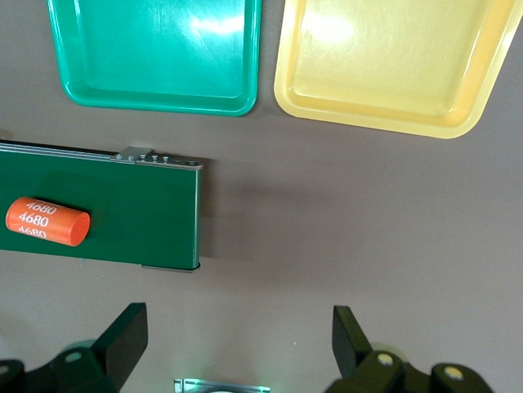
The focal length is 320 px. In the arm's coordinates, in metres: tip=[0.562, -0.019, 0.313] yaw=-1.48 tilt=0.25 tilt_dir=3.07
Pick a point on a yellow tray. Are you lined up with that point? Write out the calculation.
Yellow tray: pixel (384, 66)
Where the gripper would land: (262, 161)
Offset right in the image ≈ 0.158 m
Offset up in the image ≈ 0.125 m
Image right, in the arm's axes = (cos(yaw), sin(yaw)) = (cos(-1.48), sin(-1.48)) = (0.091, -0.996)
Image up, in the arm's axes = (-sin(yaw), cos(yaw)) = (0.996, 0.091)
Move = offset right × image right + offset up × image up = 0.158 × (0.091, -0.996) + 0.125 × (0.996, 0.091) = (0.139, -0.146) m
New position = tip + move = (0.562, -0.019) + (0.139, -0.146) = (0.701, -0.165) m
Distance to move = √(0.139² + (-0.146)²) = 0.202 m
Lined up (within 0.02 m)? 0.202 ≥ 0.02, so no
